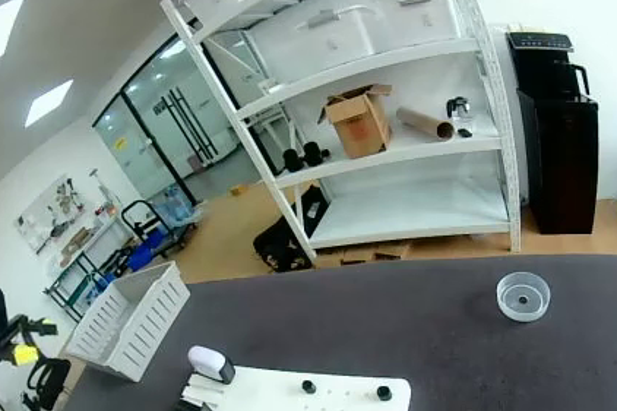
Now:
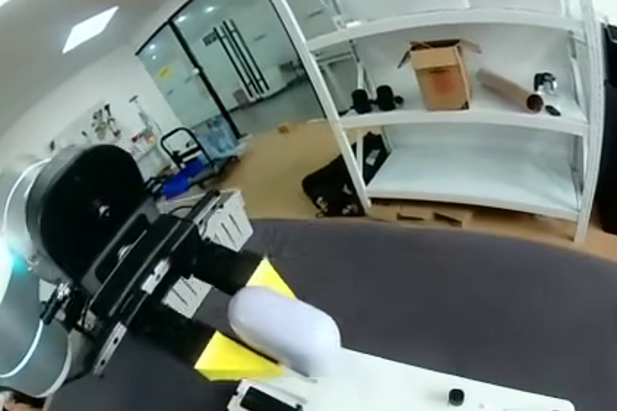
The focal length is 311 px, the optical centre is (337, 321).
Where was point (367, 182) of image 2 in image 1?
[310, 234]
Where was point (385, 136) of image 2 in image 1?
[323, 188]
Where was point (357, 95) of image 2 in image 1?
[288, 155]
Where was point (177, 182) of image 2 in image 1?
[141, 253]
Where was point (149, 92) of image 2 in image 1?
[108, 165]
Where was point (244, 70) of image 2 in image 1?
[193, 137]
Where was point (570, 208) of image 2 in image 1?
[501, 220]
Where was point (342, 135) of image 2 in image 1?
[280, 194]
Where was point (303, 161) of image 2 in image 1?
[255, 221]
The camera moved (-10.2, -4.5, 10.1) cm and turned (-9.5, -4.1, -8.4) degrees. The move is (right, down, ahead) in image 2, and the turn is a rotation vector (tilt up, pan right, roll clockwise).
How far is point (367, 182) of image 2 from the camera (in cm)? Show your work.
Match in image 1: (310, 234)
Lens distortion: too large to triangulate
Depth ~ 156.6 cm
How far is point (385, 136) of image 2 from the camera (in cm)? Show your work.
Match in image 1: (323, 188)
Lens distortion: too large to triangulate
Depth ~ 165.2 cm
